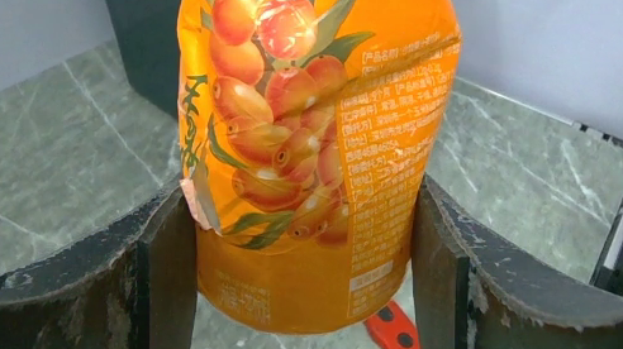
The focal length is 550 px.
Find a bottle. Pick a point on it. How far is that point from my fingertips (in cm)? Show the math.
Where the fingertips would meet: at (313, 182), depth ~ 14.9 cm
Bottle: at (319, 29), depth ~ 9.3 cm
Ahead = object depth - fingertip depth = 9.3 - 14.9 = -5.6 cm
Right of the fingertips ~ 0.3 cm
Down from the fingertips ~ -3.3 cm
Straight-line distance = sqrt(ahead**2 + right**2 + down**2) = sqrt((-5.6)**2 + 0.3**2 + (-3.3)**2) = 6.5 cm
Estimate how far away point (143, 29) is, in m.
0.60
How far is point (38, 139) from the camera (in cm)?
63.2
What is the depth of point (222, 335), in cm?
45.7
